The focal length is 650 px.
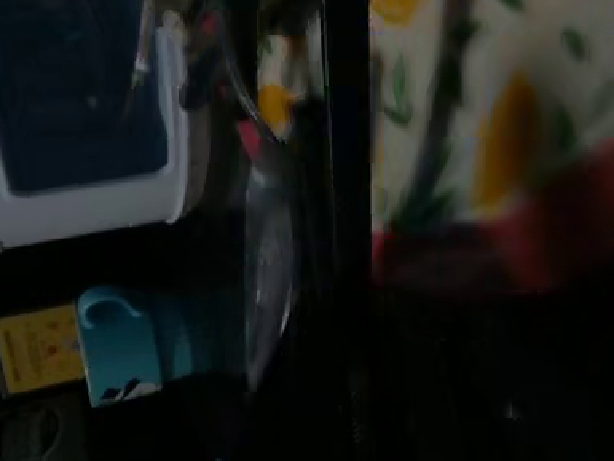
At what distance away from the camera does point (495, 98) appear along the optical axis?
0.095 m

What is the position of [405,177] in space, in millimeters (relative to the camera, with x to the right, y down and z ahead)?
(18, -10, 120)

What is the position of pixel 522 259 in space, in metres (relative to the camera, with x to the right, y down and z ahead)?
(0.031, 0.004, 0.094)

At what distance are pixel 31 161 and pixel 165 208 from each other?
0.082 meters

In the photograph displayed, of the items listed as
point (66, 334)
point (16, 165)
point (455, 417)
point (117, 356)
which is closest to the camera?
point (455, 417)

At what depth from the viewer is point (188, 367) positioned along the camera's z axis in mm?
503

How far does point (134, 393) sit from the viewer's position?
0.513m

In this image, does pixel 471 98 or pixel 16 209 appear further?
pixel 16 209

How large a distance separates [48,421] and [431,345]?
0.620 meters

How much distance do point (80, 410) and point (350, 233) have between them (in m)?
0.599

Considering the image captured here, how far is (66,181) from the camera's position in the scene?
1.054 feet

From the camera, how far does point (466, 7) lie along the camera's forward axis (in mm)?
97

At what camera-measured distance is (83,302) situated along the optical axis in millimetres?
475

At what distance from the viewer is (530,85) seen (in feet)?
0.290

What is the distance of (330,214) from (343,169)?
0.035 ft

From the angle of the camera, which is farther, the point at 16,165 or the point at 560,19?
the point at 16,165

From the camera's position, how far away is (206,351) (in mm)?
444

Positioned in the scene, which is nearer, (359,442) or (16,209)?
(359,442)

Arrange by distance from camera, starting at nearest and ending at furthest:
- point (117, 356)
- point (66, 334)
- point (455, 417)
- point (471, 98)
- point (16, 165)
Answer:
point (455, 417), point (471, 98), point (16, 165), point (117, 356), point (66, 334)

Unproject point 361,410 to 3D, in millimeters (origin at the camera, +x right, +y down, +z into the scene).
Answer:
(7, 23, 83)

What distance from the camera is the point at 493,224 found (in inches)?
3.88

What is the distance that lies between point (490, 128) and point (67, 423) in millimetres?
619

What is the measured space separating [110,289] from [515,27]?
1.436 feet
